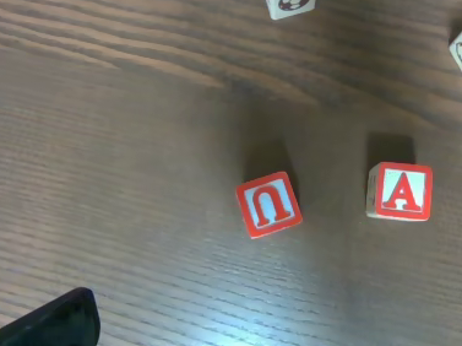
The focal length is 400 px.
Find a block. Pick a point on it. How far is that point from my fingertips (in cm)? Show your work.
Where the fingertips would meet: at (279, 312), depth ~ 9.5 cm
Block: at (265, 194), depth ~ 21.7 cm
Forward = object depth - fingertip depth = 21.7 - 9.5 = 12.2 cm
Right of the fingertips ~ -0.9 cm
Down from the fingertips ~ -2.1 cm
Distance = sqrt(forward**2 + right**2 + down**2) = sqrt(12.2**2 + (-0.9)**2 + (-2.1)**2) = 12.4 cm
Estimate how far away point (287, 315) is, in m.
0.239
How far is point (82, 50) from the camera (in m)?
0.264
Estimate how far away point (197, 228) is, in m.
0.247
